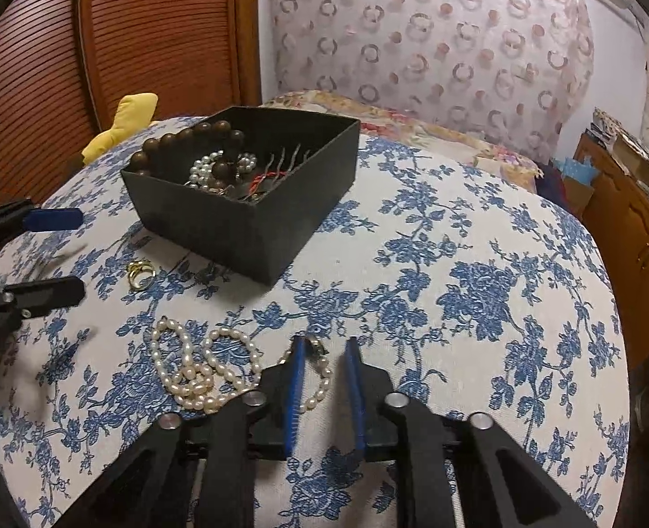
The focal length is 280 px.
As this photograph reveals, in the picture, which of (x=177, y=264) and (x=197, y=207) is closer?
(x=197, y=207)

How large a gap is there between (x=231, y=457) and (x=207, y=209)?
110mm

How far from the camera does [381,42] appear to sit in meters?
1.427

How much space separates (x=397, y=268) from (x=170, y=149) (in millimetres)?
188

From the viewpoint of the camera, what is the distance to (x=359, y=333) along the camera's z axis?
0.444ft

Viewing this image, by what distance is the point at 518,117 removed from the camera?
1351mm

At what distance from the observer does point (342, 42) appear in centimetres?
152.0

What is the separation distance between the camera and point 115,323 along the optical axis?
13.2cm

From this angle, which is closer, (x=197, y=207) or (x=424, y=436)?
(x=424, y=436)

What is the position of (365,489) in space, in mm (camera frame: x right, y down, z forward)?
(17, 92, 85)

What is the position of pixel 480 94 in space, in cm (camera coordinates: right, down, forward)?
(105.0, -116.6, 139.9)

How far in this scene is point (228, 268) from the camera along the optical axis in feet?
0.530

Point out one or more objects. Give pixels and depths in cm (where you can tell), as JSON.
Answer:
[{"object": "gold ring", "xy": [140, 273]}, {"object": "pearl necklace", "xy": [201, 370]}, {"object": "black open box", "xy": [255, 226], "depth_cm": 11.9}]

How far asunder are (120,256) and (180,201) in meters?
0.090

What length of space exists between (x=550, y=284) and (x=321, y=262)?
0.571 ft

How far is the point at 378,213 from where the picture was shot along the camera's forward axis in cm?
20.2

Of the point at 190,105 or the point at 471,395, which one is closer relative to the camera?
the point at 471,395

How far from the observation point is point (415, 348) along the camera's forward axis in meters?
0.130
